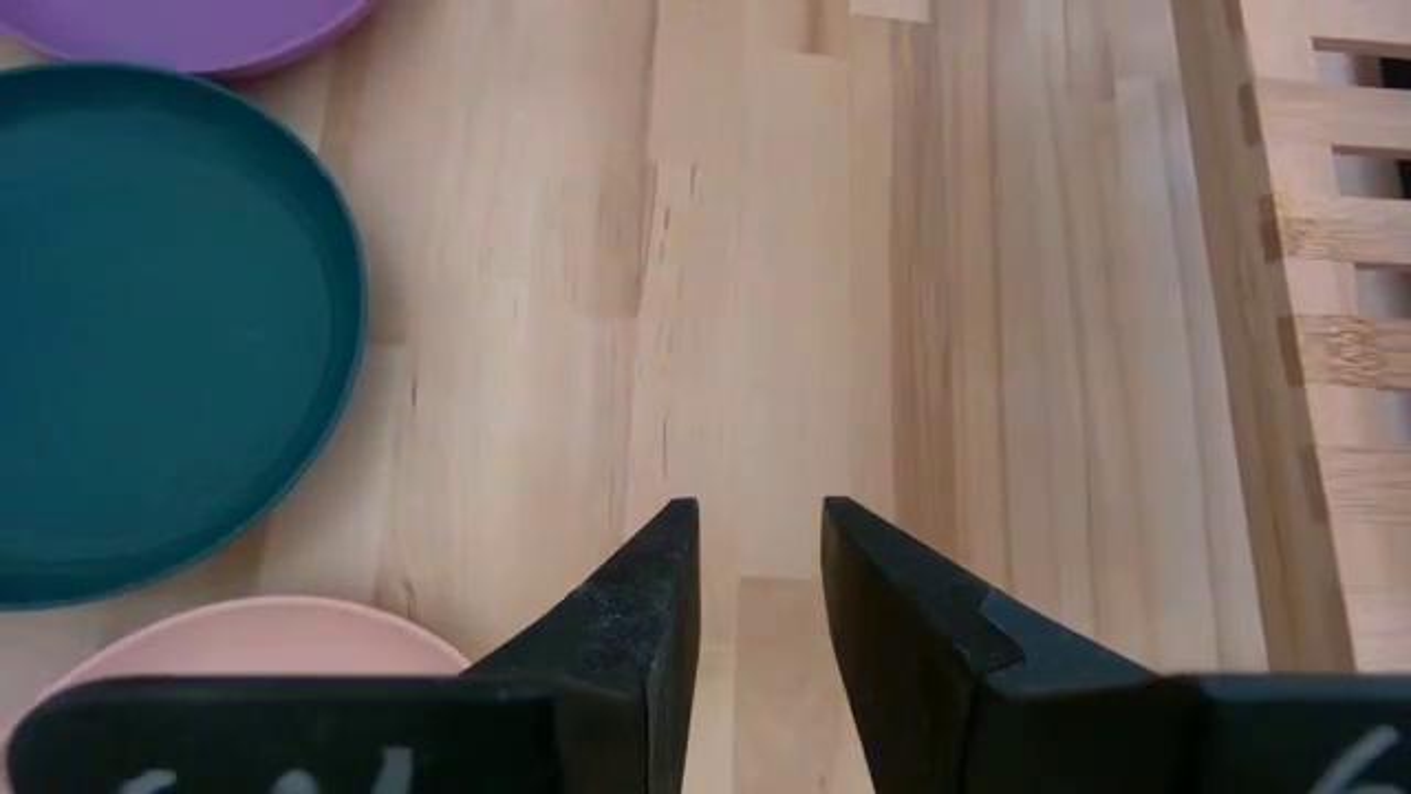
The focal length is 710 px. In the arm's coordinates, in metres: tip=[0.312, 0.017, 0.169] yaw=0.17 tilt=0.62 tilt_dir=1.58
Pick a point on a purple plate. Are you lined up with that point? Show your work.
Purple plate: pixel (203, 36)
Where the gripper would land, going straight down: (677, 558)
Error right in the image: about -0.204 m
Error up in the image: about 0.215 m
Image right, in the arm's axes = (cos(yaw), sin(yaw)) = (cos(0.17), sin(0.17)) = (0.986, 0.169)
Image up, in the arm's axes = (-sin(yaw), cos(yaw)) = (-0.169, 0.986)
Move = error right * image right + error up * image up = -0.204 * (0.986, 0.169) + 0.215 * (-0.169, 0.986) = (-0.237, 0.178) m
Target = tip + move = (0.312, 0.017) + (-0.237, 0.178) = (0.075, 0.195) m
Distance to move = sqrt((-0.237)^2 + 0.178^2) = 0.296 m
Lined up (within 0.02 m)? 0.296 >= 0.02, so no
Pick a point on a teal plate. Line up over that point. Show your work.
Teal plate: pixel (184, 283)
Where the gripper would land, going straight down: (677, 558)
Error right in the image: about -0.193 m
Error up in the image: about 0.102 m
Image right, in the arm's axes = (cos(yaw), sin(yaw)) = (cos(0.17), sin(0.17)) = (0.986, 0.169)
Image up, in the arm's axes = (-sin(yaw), cos(yaw)) = (-0.169, 0.986)
Move = error right * image right + error up * image up = -0.193 * (0.986, 0.169) + 0.102 * (-0.169, 0.986) = (-0.208, 0.068) m
Target = tip + move = (0.312, 0.017) + (-0.208, 0.068) = (0.104, 0.085) m
Distance to move = sqrt((-0.208)^2 + 0.068^2) = 0.219 m
Lined up before the move (within 0.02 m)? 0.219 >= 0.02, so no
